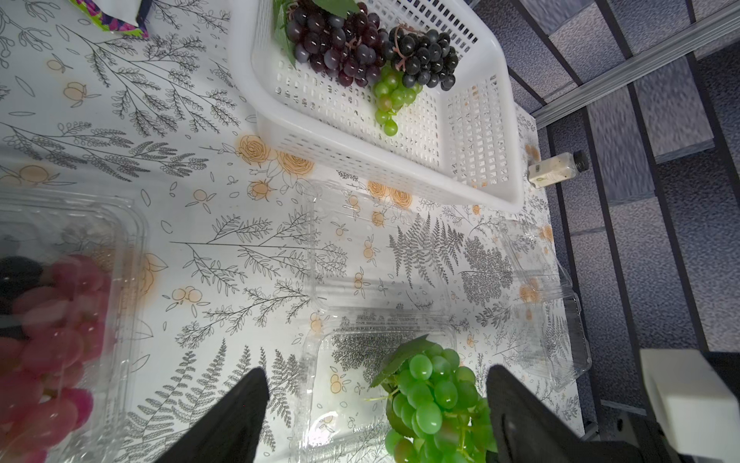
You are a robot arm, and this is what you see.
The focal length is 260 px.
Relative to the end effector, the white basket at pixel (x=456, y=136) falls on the right.
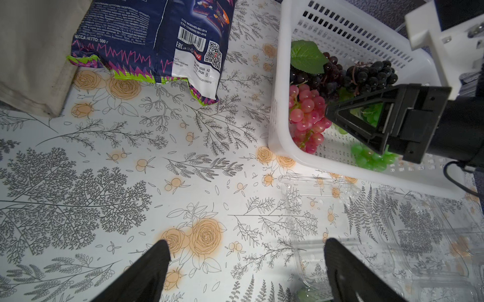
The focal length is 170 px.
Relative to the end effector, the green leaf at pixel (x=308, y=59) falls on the right.
